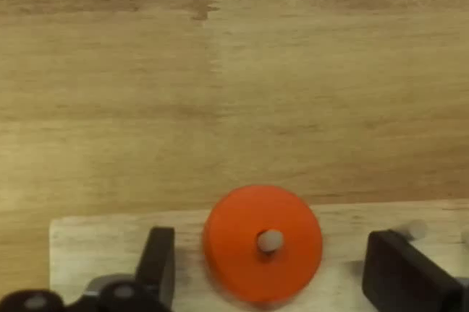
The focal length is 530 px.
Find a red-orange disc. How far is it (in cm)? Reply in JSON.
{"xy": [243, 263], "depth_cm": 18.6}
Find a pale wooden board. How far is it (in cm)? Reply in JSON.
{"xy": [98, 248], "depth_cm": 19.9}
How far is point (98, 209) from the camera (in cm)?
20.7
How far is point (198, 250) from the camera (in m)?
0.201
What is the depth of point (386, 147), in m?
0.228
